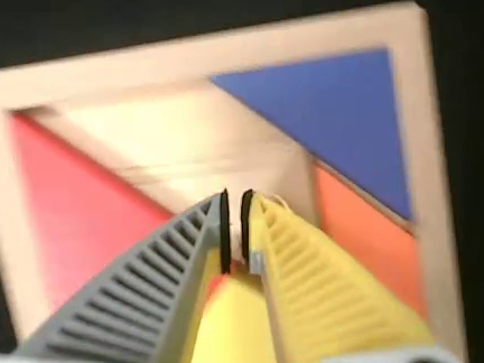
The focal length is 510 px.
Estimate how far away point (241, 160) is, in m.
0.142
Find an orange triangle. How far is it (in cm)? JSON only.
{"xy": [379, 242], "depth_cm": 14.7}
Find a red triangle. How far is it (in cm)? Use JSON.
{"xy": [90, 216], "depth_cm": 13.6}
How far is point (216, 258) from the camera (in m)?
0.118
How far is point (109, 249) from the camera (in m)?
0.138
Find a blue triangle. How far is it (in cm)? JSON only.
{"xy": [334, 104], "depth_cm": 14.0}
